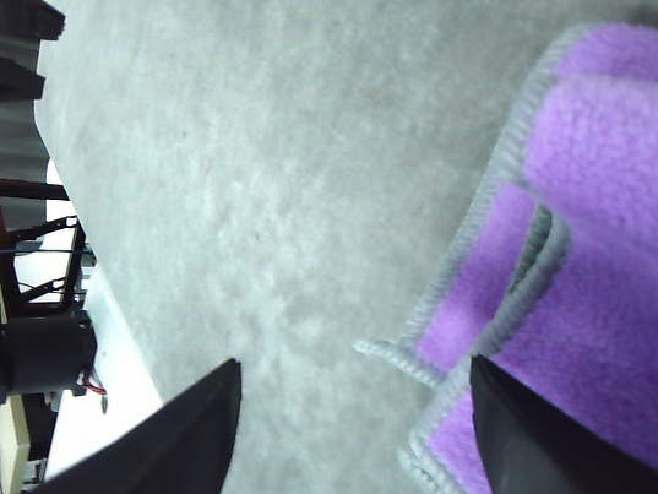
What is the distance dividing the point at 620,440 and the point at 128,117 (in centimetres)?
39.9

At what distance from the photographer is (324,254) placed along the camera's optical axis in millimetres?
223

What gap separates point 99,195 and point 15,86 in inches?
9.88

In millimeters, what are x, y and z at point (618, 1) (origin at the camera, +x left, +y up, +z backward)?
(-70, 59, -131)

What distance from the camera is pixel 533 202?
129 millimetres

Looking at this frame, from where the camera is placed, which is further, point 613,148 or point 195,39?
point 195,39

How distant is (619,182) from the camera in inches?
3.93

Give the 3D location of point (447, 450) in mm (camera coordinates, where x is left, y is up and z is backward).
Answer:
(-31, -53, -143)

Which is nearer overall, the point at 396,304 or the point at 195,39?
the point at 396,304

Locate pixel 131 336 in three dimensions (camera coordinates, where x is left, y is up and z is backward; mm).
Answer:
(140, -63, -402)

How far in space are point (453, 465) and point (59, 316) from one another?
0.438 m

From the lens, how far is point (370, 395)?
0.199 metres

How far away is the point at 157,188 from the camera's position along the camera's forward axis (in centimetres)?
37.1

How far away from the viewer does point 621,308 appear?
0.366 feet

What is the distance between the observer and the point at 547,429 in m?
0.089

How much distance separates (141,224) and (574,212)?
33.4 centimetres

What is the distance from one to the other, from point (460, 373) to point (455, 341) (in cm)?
1.1

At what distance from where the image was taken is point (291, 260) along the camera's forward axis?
0.242 m

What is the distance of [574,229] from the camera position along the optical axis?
0.117 meters

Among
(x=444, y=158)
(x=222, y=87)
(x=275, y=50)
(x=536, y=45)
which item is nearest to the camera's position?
(x=536, y=45)

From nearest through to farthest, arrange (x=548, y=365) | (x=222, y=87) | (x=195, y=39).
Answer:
1. (x=548, y=365)
2. (x=222, y=87)
3. (x=195, y=39)

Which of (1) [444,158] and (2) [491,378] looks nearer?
(2) [491,378]

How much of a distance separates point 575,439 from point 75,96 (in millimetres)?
574
